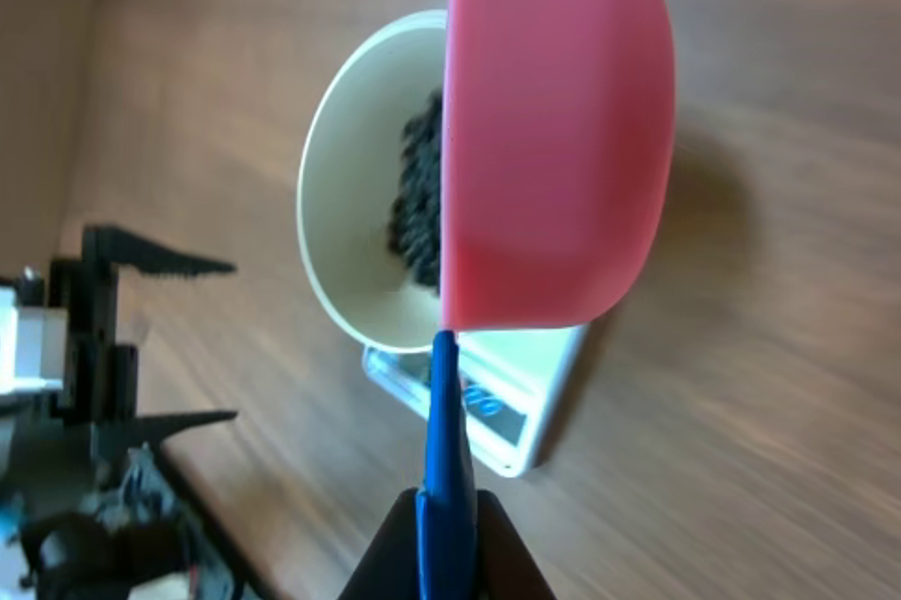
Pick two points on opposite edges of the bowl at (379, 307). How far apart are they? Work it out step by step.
Actual span ≈ 16.5 cm
Opposite edges: (366, 343), (374, 33)
Span in pixels = √((374 - 366)² + (343 - 33)²) = 310 px
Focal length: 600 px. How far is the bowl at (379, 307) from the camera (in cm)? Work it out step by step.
Depth = focal length · actual span / span in pixels = 600 · 16.5 / 310 = 31.9 cm
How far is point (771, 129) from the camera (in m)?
0.290
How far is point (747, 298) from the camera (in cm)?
29.7
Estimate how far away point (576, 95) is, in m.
0.091
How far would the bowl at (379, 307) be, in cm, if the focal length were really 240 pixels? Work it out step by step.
Depth = focal length · actual span / span in pixels = 240 · 16.5 / 310 = 12.8 cm
